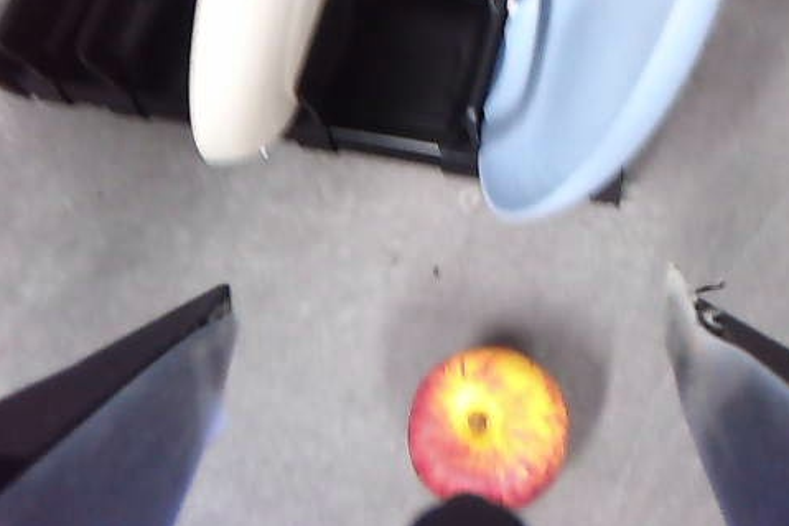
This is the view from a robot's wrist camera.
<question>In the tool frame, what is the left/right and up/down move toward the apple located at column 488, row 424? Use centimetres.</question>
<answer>right 1.4 centimetres and down 14.6 centimetres</answer>
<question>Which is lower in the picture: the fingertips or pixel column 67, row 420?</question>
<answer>pixel column 67, row 420</answer>
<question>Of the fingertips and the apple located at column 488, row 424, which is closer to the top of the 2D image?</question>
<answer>the fingertips</answer>
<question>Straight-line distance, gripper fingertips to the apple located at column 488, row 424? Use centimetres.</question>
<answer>~20.2 centimetres</answer>
